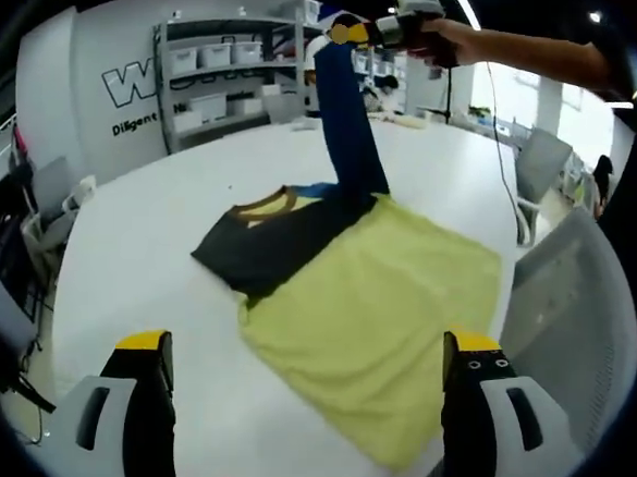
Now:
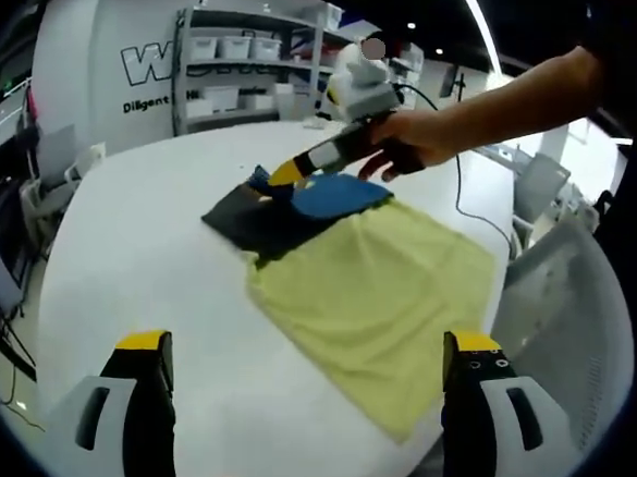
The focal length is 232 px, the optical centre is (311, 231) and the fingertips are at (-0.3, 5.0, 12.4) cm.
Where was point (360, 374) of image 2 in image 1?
[358, 413]
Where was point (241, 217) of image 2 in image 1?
[231, 249]
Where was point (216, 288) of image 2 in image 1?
[211, 332]
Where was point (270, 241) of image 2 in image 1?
[261, 274]
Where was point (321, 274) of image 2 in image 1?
[315, 308]
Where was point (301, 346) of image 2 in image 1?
[297, 392]
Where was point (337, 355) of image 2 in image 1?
[333, 396]
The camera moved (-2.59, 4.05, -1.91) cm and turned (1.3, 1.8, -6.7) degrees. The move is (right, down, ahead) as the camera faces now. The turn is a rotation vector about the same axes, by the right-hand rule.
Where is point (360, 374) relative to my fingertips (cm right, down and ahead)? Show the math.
Match in image 1: (358, 413)
Lens distortion: too large to triangulate
Depth ≈ 16.8 cm
Right of the camera ≈ 4.2 cm
Down from the camera ≈ 12.2 cm
From the fingertips = (right, down, depth) - fingertips = (4.2, 12.2, 16.8) - (-0.3, 5.0, 12.4) = (4.5, 7.2, 4.4) cm
If I closed now, would that point be between the fingertips? no
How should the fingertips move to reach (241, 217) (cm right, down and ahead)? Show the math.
Match in image 1: (231, 249)
Lens distortion: small
With the camera's turn undone = (231, 249) rotated by (-1.3, -1.8, 6.7) degrees = (221, 245)
Disparity in y = 245 - 217 = 28 px
Pixels from centre = 245 - 231 = 14 px
Depth = (focal length × move down - pixels from centre × move ahead) / disparity = (232 × 4.05 - 14 × (-1.91)) / 28 = (939.6 - (-26.74)) / 28 = 966.34 / 28 = 34.5 cm
Right of the camera ≈ -10.9 cm
Down from the camera ≈ -2.1 cm
From the fingertips = (right, down, depth) - fingertips = (-10.9, -2.1, 34.5) - (-0.3, 5.0, 12.4) = (-10.6, -7.1, 22.1) cm
If I closed now, would that point be between the fingertips? no
